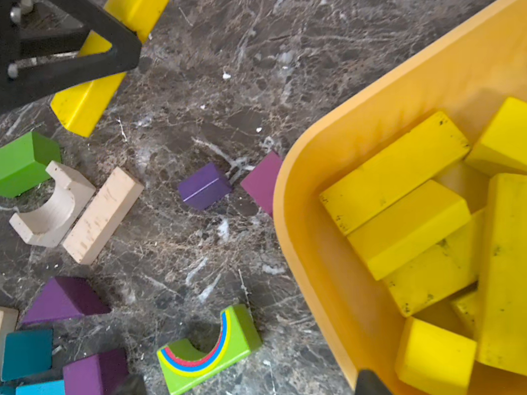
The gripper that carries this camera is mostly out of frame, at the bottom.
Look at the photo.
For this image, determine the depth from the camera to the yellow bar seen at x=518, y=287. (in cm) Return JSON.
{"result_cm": 16.3}
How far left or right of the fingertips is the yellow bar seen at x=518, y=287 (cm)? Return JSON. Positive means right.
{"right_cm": 13.0}
